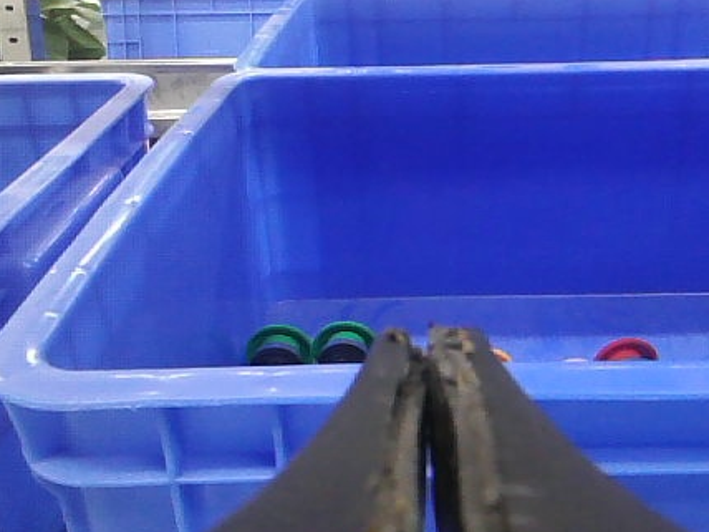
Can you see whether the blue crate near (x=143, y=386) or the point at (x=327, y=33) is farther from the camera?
the point at (x=327, y=33)

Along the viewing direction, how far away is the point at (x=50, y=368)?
about 22.9 centimeters

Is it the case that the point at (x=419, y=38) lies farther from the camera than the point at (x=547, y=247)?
yep

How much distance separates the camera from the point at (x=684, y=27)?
about 76.7 centimeters

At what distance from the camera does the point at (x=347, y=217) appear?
about 53.0 centimeters

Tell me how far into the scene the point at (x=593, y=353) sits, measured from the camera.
about 49.0 centimeters

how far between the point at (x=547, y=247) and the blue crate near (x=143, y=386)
about 36.2 centimeters

